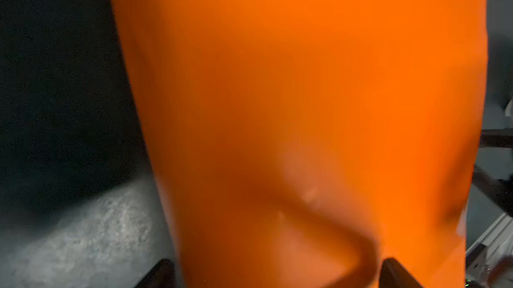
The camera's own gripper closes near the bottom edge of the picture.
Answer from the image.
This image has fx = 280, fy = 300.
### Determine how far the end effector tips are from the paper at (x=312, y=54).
about 7.2 cm

